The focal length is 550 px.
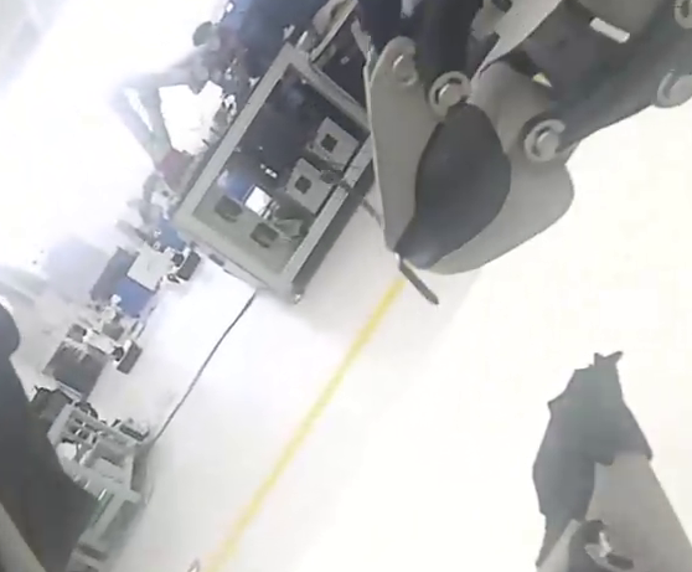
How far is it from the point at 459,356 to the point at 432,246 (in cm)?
43.3

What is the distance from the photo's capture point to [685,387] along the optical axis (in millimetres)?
356

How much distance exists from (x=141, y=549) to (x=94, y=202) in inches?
172.84

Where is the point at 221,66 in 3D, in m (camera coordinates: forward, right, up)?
(3.669, -0.834, 1.374)

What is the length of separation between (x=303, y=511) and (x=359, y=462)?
31.4 cm

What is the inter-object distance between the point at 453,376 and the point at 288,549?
1.666 metres

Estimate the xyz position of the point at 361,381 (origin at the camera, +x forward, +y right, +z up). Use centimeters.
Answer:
(224.9, 4.8, -41.0)

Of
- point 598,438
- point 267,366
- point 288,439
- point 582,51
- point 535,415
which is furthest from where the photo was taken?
point 267,366

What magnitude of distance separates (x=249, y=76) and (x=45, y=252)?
405.7 cm

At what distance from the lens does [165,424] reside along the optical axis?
14.568 feet

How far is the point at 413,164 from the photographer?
0.146 metres

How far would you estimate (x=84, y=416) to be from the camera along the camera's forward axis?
4.280 m

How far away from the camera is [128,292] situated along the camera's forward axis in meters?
6.252

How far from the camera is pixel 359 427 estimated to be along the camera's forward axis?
2043 mm

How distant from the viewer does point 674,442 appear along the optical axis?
13.35 inches

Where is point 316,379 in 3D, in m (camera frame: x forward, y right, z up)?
(2.611, -0.157, -0.467)

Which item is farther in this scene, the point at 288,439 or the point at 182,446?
the point at 182,446

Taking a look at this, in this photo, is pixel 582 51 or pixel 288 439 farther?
pixel 288 439

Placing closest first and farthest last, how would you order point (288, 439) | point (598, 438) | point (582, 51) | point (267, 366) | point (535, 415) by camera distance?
point (598, 438) → point (582, 51) → point (535, 415) → point (288, 439) → point (267, 366)

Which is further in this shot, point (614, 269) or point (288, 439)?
point (288, 439)

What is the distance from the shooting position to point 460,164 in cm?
14.1

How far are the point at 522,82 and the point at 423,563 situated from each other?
388mm

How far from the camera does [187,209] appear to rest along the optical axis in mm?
3306
